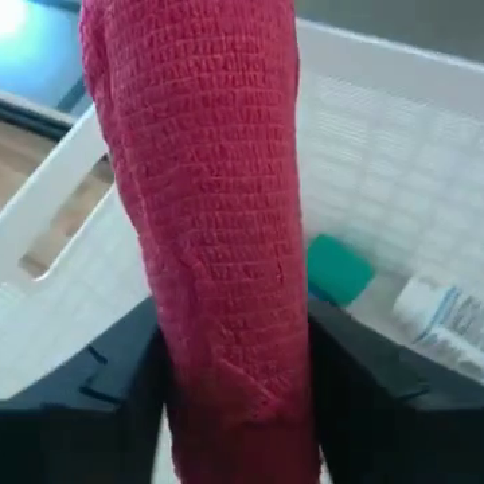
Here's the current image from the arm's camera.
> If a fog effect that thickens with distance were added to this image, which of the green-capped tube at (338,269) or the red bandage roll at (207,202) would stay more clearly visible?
The red bandage roll.
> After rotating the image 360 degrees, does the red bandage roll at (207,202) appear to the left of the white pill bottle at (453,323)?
Yes.
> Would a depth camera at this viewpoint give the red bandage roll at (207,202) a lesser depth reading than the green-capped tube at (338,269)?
Yes.
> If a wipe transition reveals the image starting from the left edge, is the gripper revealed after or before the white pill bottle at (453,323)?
Before.
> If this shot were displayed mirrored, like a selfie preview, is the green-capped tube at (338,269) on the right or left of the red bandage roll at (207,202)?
Left.
